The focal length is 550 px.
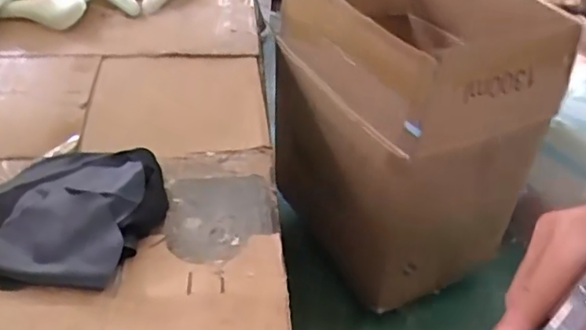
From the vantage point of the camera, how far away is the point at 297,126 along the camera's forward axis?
1672 mm

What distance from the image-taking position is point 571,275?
11.31 inches

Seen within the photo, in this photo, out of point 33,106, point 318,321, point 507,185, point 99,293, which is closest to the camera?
point 99,293

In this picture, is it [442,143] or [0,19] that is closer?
[442,143]

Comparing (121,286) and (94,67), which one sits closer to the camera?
(121,286)

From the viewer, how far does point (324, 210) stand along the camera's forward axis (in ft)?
5.707

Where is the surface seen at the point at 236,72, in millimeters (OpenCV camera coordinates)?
(-134, -223, 1322)

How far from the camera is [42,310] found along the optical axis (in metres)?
0.762

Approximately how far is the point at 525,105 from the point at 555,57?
0.134m

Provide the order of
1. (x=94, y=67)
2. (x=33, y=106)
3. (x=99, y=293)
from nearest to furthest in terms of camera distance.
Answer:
1. (x=99, y=293)
2. (x=33, y=106)
3. (x=94, y=67)

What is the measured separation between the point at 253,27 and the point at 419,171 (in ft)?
2.151

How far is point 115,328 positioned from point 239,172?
396 millimetres

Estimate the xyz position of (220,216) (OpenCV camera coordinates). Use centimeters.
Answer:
(-12.2, 8.6, 94.6)

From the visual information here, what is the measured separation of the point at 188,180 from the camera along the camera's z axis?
40.15 inches

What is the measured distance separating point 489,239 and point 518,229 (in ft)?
1.217

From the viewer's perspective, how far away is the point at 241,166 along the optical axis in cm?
107.7

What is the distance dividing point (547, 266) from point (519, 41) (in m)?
0.999

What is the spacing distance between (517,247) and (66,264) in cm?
161.4

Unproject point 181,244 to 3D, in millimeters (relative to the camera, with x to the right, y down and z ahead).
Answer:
(-172, 123, 874)

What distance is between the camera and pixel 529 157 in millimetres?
1440

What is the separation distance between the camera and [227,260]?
0.853m

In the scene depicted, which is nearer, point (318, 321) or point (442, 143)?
point (442, 143)

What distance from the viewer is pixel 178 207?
0.954 m
